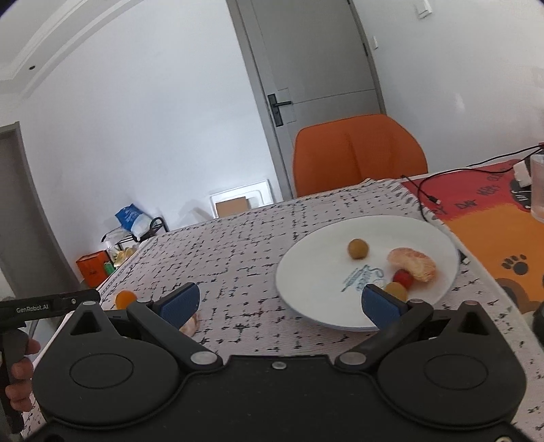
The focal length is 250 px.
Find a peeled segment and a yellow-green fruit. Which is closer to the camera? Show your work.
Peeled segment: at (412, 264), depth ≈ 24.1 cm
Yellow-green fruit: at (358, 249), depth ≈ 31.5 cm
Compare the depths: 24.1 < 31.5
Closer: peeled segment
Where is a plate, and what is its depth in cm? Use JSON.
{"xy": [316, 272], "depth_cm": 31.2}
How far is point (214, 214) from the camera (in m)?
1.918
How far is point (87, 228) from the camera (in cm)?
202.9
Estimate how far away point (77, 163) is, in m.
1.768
